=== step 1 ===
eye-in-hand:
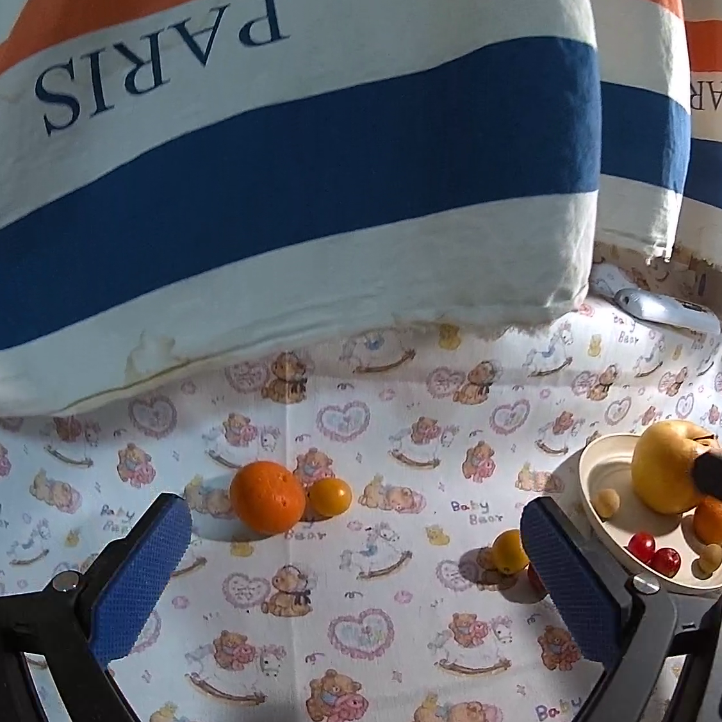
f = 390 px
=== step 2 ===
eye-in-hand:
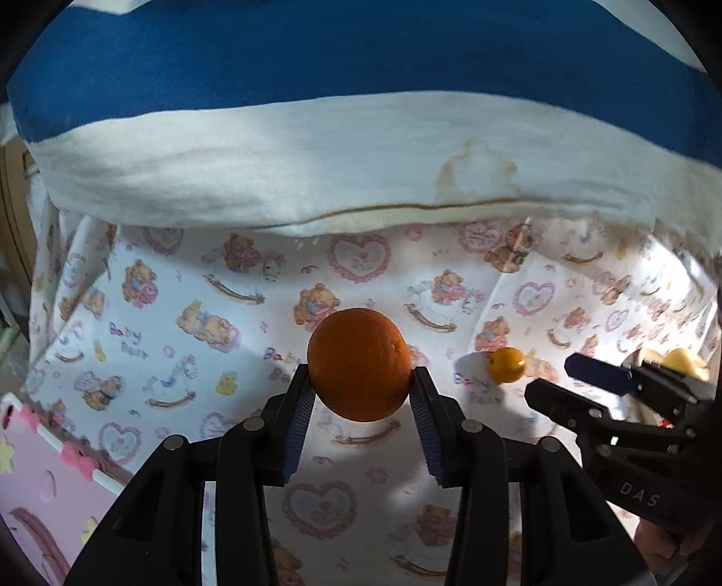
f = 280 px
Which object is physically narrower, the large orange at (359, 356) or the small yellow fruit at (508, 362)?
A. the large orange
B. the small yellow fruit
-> B
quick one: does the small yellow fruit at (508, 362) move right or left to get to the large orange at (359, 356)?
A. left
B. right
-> A
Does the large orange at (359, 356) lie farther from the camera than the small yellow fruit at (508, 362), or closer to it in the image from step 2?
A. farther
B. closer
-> B
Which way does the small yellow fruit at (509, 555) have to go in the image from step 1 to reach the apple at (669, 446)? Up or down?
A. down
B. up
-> B
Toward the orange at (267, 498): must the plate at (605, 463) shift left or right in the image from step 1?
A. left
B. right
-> A
